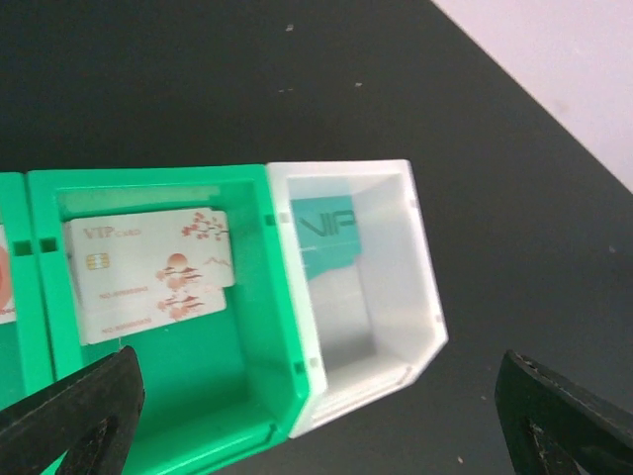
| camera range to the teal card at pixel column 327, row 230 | 33 cm. |
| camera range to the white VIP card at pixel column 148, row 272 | 24 cm. |
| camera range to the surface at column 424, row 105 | 44 cm. |
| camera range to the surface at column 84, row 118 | 26 cm. |
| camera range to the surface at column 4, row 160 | 24 cm. |
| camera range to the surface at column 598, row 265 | 59 cm. |
